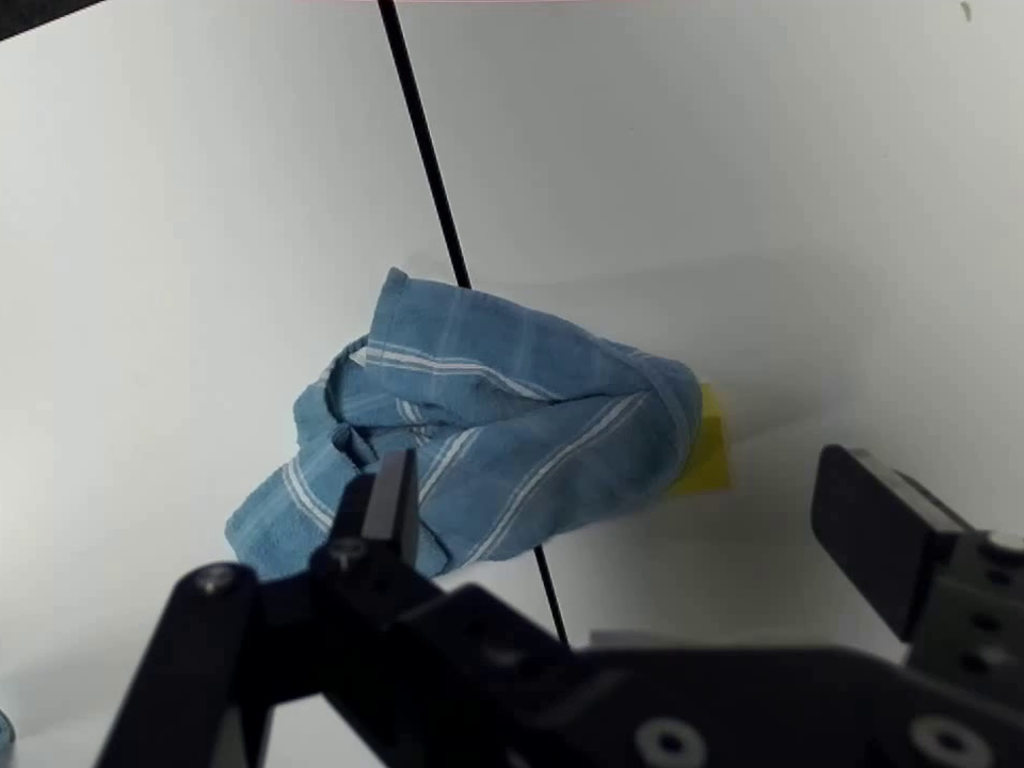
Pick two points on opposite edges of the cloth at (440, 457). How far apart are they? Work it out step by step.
Real size ≈ 21.8 cm
Edges: (294, 407), (616, 517)
Size in pixels = √((616 − 294)² + (517 − 407)²) = 340 px
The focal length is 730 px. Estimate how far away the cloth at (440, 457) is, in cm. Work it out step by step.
Depth = focal length × real size / size in pixels = 730 × 21.8 / 340 = 46.8 cm
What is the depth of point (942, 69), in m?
0.385
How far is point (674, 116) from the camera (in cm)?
41.4
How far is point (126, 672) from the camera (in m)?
0.646
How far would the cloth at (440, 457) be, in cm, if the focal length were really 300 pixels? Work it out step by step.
Depth = focal length × real size / size in pixels = 300 × 21.8 / 340 = 19.2 cm
